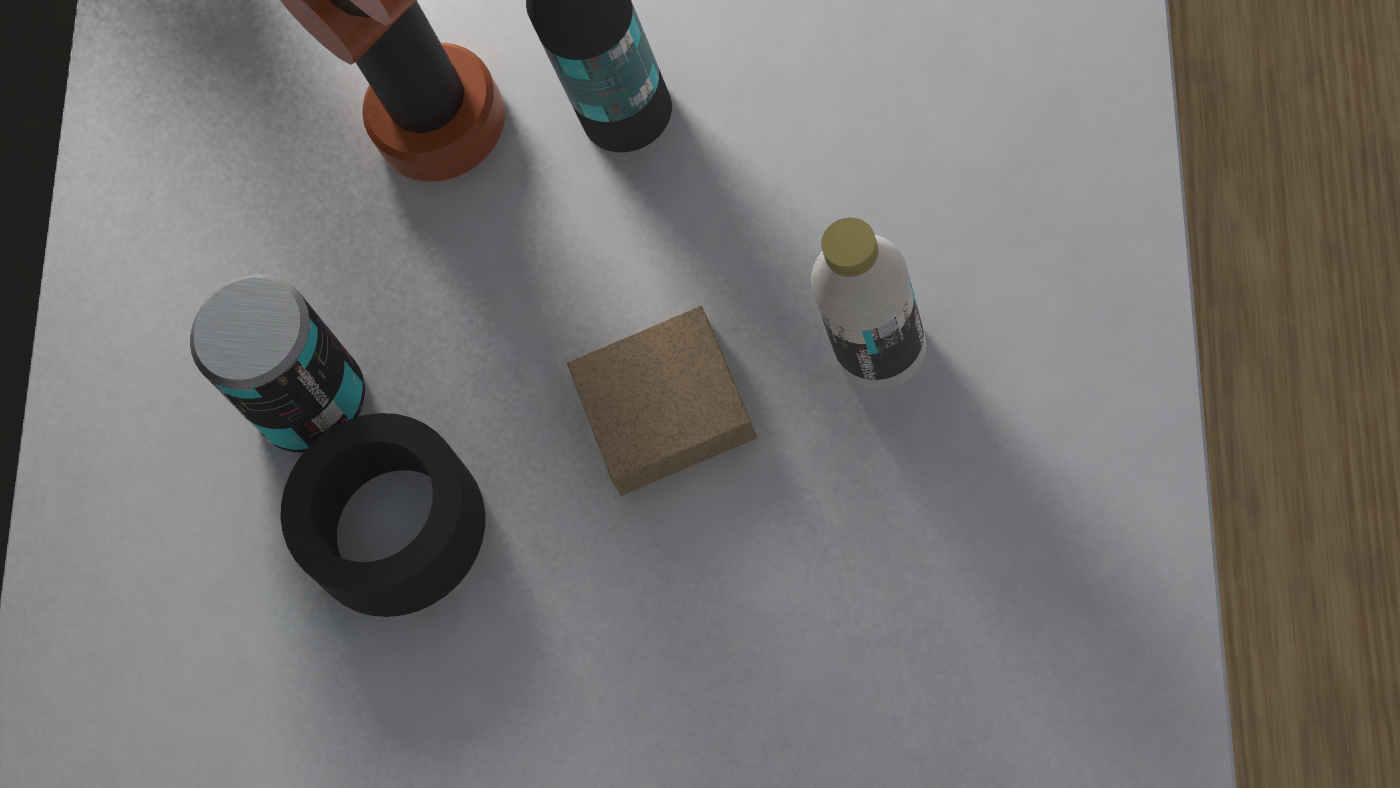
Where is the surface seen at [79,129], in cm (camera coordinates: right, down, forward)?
(-42.2, -18.0, 159.4)

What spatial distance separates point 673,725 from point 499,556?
0.154 metres

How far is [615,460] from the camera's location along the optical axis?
1.391 metres

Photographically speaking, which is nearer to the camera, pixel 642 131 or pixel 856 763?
pixel 856 763

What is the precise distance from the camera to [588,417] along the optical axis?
1.405 m

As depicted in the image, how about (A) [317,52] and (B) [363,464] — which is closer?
(B) [363,464]

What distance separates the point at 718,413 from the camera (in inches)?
54.70

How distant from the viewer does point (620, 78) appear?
4.680 feet

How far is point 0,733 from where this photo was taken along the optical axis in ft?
4.685

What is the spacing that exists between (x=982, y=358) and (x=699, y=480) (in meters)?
0.184

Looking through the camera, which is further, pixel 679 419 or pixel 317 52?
pixel 317 52

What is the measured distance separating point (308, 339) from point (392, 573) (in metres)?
0.146

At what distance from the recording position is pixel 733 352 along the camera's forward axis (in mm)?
1432

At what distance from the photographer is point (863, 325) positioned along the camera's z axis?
1.320m

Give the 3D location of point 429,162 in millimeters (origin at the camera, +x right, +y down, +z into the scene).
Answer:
(-172, -147, 1494)

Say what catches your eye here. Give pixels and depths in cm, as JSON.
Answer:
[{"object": "bottle", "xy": [868, 306], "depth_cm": 130.7}, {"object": "can", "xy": [276, 361], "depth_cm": 136.4}]

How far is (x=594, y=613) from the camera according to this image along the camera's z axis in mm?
1383

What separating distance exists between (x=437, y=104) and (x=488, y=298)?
126 millimetres
